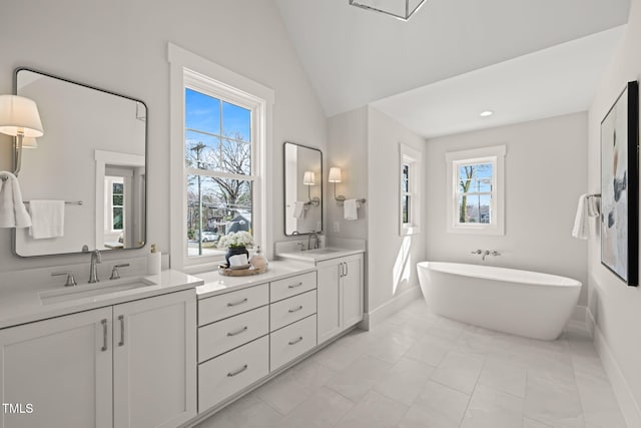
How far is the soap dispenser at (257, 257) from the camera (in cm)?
233.2
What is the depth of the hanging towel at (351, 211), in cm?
320.0
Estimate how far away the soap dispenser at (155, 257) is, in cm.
189.9
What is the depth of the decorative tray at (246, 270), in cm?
221.8
